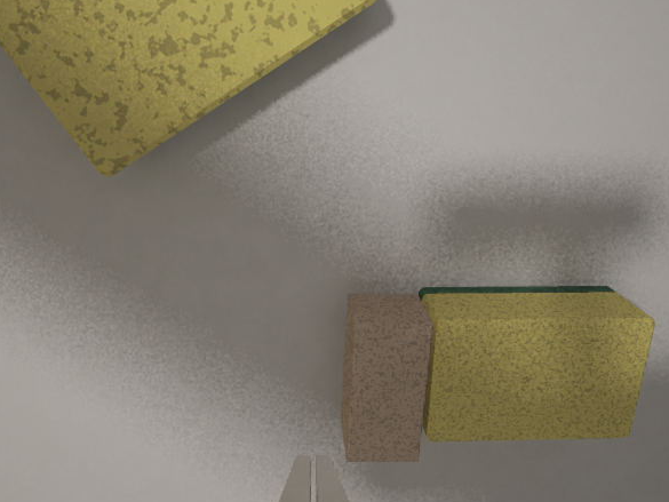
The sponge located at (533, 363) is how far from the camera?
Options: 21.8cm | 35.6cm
21.8cm

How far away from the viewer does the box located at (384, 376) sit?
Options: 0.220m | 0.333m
0.220m

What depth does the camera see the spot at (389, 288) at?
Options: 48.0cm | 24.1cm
24.1cm

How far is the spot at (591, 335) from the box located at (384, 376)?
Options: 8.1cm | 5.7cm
8.1cm

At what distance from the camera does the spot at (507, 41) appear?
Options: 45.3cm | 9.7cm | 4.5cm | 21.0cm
21.0cm

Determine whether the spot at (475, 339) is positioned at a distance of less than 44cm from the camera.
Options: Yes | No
Yes

